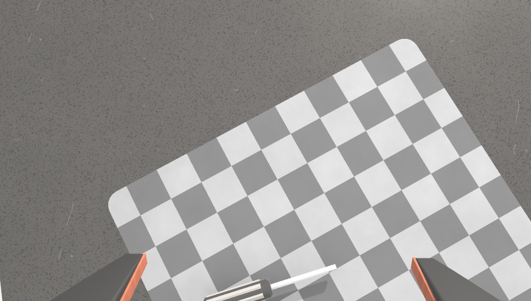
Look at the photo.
- Is the spot at (515, 143) positioned less than 36 in from the arm's fingertips? Reply YES or NO.
- YES
- I'm the arm. In my wrist camera, how far is the screwdriver at (262, 288) above or below where I'm pointing? Report lengths in inches.
- down: 8 in
- What horizontal-and-vertical displacement aligns the gripper with the spot at (511, 274)? Report lengths in inches.
- right: 10 in and down: 8 in
- Quick one: is the screwdriver at (262, 288) leftward of the tool tip? Reply YES or NO.
- YES
- What lateral offset do the fingertips have to make up to be aligned with the spot at (460, 116)? Report lengths in inches.
- right: 9 in
